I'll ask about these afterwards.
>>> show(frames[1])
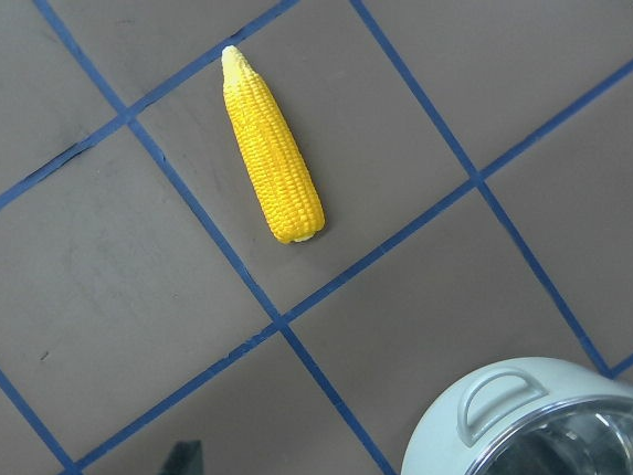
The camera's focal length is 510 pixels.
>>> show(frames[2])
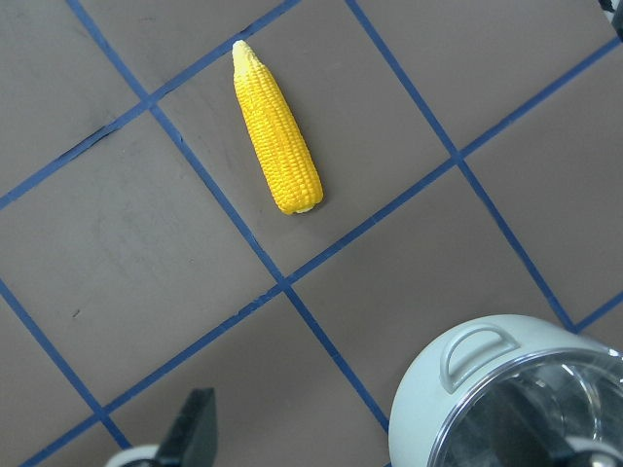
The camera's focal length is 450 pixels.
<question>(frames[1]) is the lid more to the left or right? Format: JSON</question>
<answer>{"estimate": "right"}</answer>
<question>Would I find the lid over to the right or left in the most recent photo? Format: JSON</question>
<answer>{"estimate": "right"}</answer>
